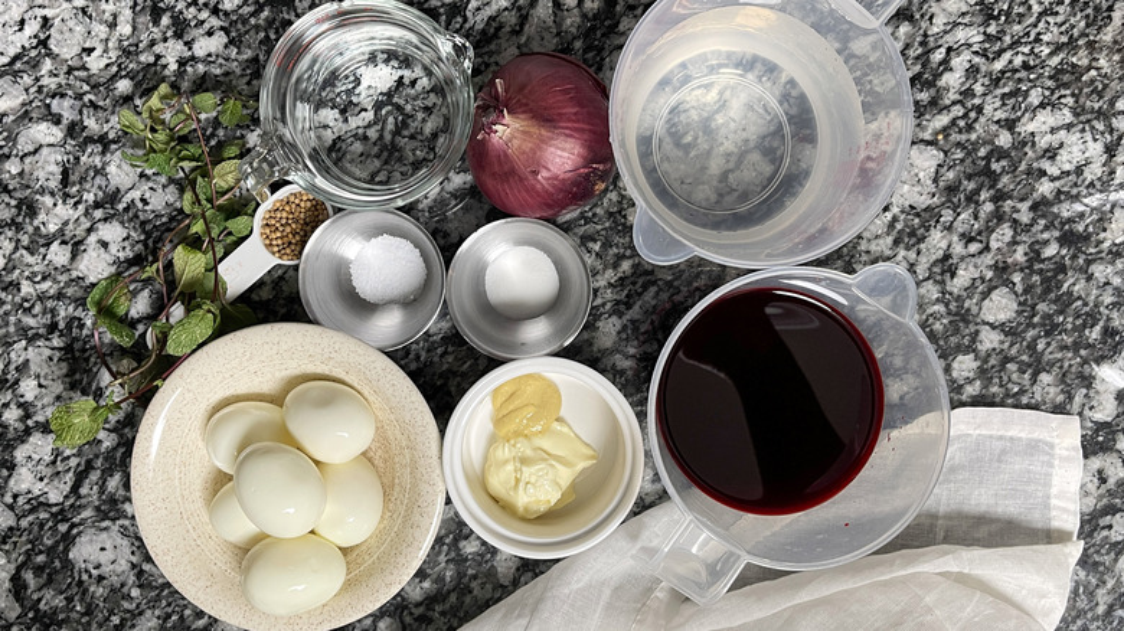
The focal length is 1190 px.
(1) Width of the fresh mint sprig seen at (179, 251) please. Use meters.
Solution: 0.075 meters
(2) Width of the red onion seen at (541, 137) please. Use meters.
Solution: 0.073 meters
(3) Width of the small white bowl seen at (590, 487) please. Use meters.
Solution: 0.094 meters
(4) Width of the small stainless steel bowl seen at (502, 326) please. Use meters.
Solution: 0.069 meters
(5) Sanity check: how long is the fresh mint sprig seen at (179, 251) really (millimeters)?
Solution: 175 millimeters
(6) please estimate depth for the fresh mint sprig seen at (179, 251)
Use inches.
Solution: 22.2 inches
